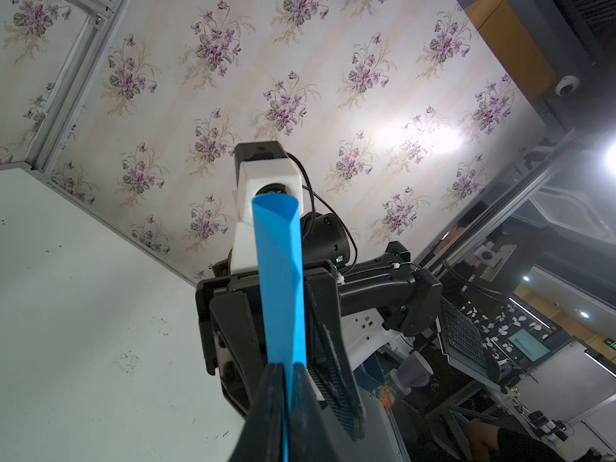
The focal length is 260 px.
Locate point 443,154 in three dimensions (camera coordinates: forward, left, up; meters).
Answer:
(0.803, -0.397, 0.214)

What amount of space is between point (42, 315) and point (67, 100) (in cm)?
49.6

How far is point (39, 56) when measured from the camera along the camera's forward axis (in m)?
0.48

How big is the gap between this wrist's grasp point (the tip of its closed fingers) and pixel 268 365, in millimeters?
10

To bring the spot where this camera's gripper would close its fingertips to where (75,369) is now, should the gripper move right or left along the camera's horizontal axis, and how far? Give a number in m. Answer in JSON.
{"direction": "left", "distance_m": 0.347}

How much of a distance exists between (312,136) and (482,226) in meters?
0.54

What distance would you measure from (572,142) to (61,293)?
3.990 ft

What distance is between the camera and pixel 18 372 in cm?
31.7

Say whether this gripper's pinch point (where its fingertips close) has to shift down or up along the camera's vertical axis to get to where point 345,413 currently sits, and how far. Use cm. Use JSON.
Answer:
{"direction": "down", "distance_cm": 4.3}

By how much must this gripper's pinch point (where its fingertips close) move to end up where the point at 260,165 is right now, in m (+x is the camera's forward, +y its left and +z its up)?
(0.067, 0.023, 0.088)

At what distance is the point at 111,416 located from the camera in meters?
0.36

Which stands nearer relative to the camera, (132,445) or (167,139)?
(132,445)

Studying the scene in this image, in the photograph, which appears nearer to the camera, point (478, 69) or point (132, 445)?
point (132, 445)

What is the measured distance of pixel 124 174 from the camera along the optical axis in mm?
675

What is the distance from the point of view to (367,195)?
2.653ft

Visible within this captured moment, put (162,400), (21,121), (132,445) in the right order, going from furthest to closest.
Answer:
(21,121)
(162,400)
(132,445)

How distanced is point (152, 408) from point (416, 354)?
87.3 cm

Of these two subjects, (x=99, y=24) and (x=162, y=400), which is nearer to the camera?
(x=162, y=400)

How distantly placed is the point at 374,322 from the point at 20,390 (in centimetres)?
51.4

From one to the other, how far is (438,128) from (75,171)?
1.02 m

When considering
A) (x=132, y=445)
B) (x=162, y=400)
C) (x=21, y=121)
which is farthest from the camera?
(x=21, y=121)

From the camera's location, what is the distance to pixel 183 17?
22.95 inches

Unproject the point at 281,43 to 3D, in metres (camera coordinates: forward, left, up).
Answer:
(0.638, 0.068, 0.438)

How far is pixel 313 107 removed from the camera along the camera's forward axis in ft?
2.30

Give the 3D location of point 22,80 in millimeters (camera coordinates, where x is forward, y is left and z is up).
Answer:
(479, 588, 290)

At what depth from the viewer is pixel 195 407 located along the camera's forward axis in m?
0.47

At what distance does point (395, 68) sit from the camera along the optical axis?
703 millimetres
